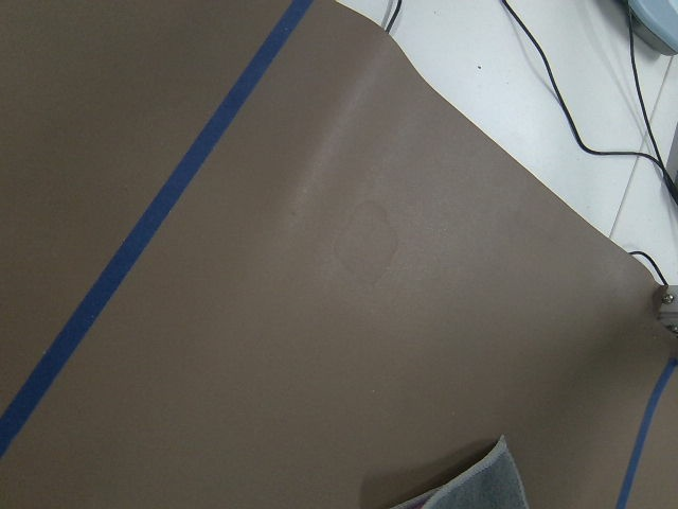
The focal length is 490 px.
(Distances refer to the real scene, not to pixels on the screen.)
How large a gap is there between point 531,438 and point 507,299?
0.101m

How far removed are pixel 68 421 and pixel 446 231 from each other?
250mm

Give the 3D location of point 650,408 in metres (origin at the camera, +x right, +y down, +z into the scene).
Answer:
(0.258, 0.126, 0.405)

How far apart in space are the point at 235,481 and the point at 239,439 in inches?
0.88

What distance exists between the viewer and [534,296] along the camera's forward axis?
36.7 cm

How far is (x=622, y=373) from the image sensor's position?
396mm

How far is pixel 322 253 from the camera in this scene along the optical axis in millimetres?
302

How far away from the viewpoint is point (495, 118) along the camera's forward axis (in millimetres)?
505

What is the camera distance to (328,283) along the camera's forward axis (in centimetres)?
30.2

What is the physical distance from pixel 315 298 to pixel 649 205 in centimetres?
49.2

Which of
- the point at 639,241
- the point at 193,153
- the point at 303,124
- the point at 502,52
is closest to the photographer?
the point at 193,153

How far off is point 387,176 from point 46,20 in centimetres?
20.9

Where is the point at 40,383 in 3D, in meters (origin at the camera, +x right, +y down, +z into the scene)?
(-0.144, 0.061, 0.236)

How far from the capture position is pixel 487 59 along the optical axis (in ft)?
1.671

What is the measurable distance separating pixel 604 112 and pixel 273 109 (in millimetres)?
452

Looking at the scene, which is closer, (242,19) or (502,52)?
(242,19)

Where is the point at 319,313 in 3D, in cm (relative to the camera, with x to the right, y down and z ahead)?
(-1.2, 3.4, 29.7)

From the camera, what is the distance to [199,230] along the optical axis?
0.273m

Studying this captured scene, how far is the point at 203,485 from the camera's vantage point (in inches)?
10.32

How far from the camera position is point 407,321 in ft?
1.056

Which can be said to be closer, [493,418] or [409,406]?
[409,406]

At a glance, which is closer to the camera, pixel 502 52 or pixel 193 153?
pixel 193 153

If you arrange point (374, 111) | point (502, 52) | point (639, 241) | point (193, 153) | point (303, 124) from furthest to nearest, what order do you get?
point (639, 241)
point (502, 52)
point (374, 111)
point (303, 124)
point (193, 153)
